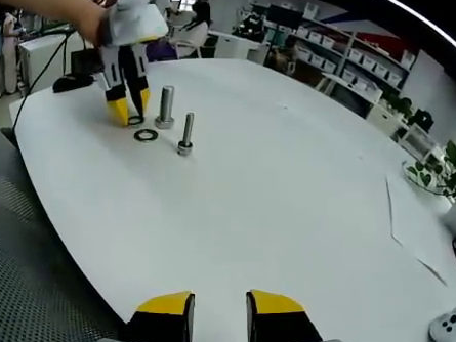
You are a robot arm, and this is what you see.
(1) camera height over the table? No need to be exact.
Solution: 0.18 m
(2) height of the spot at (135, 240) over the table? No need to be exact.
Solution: 0.00 m
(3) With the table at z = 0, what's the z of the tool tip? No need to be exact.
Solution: 0.05 m
